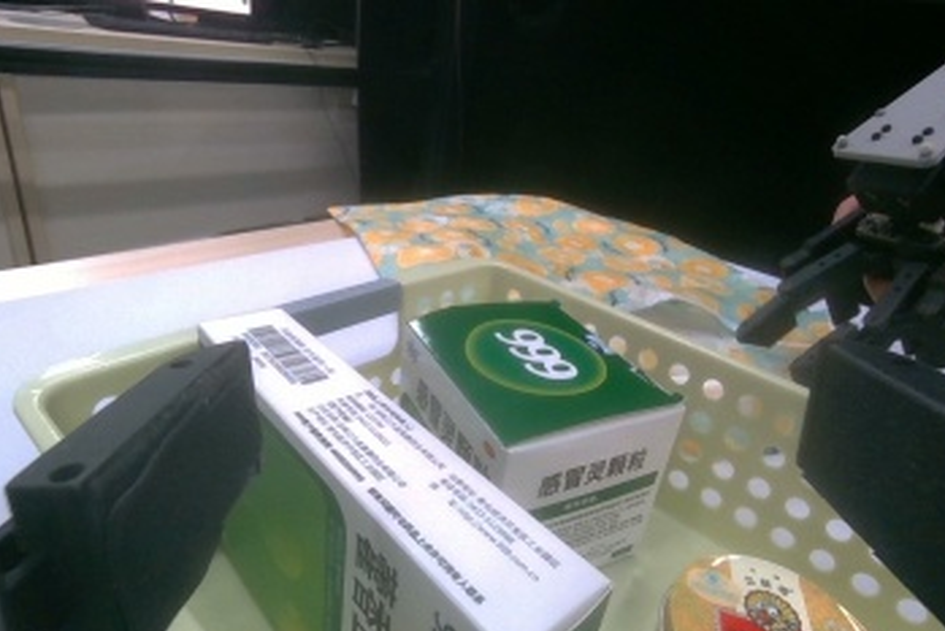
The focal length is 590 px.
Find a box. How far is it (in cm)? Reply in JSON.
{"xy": [545, 410], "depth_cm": 19.4}
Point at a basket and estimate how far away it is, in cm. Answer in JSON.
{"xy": [735, 507], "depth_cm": 24.5}
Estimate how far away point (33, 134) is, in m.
1.259
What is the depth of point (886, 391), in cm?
7.5
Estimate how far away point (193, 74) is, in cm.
105.6
